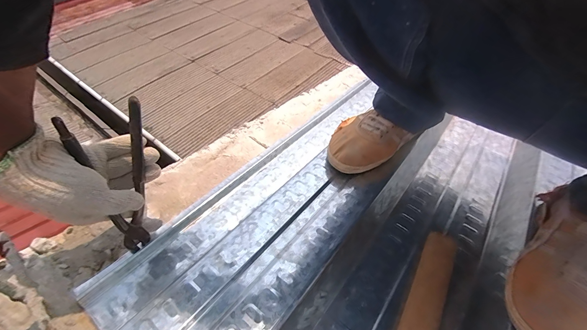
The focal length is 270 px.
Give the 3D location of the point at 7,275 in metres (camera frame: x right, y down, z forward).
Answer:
(-0.376, 0.146, 0.353)

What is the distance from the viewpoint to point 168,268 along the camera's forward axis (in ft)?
1.24

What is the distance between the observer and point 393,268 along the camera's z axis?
38.9 centimetres

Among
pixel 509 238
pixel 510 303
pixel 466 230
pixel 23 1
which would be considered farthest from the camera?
pixel 466 230

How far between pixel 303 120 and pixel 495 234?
43.3cm

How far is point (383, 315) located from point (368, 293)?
3.0cm

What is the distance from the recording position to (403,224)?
1.453 feet

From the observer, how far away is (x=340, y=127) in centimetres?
48.8

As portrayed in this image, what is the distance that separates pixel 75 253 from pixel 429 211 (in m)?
0.56

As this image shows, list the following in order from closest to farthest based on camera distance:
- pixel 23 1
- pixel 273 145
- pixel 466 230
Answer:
pixel 23 1
pixel 466 230
pixel 273 145

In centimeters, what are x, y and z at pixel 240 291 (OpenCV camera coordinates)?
(-6.2, 14.5, 30.8)

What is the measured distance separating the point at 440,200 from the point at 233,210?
1.210 ft

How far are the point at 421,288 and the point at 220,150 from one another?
42.6 centimetres

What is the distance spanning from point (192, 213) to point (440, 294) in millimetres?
374

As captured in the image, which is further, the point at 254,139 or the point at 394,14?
the point at 254,139

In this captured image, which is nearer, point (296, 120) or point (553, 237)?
point (553, 237)

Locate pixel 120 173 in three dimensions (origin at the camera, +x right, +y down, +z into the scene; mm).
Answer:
(-225, 12, 348)

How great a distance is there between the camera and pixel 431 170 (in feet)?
1.77

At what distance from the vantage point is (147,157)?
351mm

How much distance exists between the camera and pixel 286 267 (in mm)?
329

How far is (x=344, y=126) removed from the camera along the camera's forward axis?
1.596 ft

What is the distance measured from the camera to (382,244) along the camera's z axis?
1.368 ft
